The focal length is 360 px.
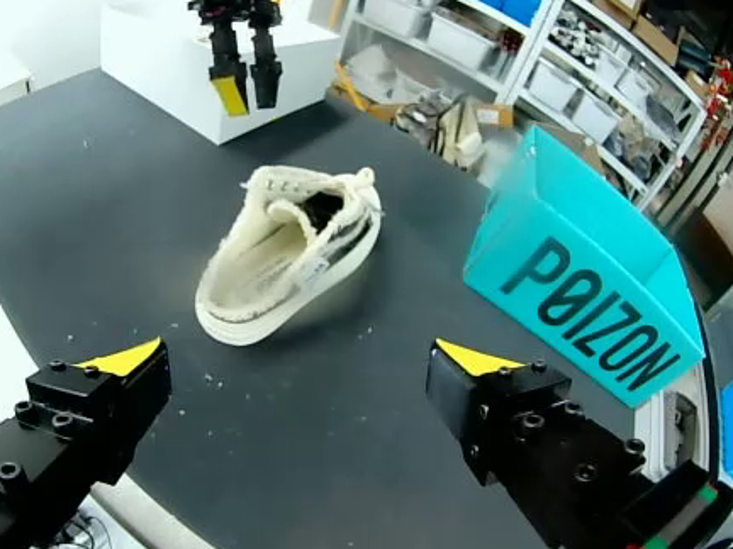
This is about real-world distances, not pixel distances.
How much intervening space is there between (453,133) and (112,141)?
168.8 cm

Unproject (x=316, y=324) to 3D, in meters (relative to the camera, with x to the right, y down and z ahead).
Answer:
(-0.048, 0.050, 0.351)

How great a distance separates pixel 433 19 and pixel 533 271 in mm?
2000

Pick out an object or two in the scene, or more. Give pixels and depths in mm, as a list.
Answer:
- teal shoebox (589, 270): 367 mm
- shoe (284, 253): 348 mm

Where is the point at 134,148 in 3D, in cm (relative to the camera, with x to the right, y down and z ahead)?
(-31.4, -16.8, 39.2)

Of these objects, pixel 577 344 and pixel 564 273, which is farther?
pixel 577 344

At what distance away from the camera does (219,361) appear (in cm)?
28.8

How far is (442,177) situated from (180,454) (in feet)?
1.88

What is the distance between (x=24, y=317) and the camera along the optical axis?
0.22m

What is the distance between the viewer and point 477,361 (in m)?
0.10

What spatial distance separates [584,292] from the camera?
1.265 feet

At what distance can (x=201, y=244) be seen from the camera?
1.151 ft

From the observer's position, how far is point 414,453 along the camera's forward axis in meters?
0.30

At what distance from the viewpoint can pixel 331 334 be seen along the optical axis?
1.148 feet

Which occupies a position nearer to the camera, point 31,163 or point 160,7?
point 31,163

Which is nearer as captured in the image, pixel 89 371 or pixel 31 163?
pixel 89 371

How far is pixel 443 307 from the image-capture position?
0.43 m

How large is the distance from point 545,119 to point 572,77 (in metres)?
0.34
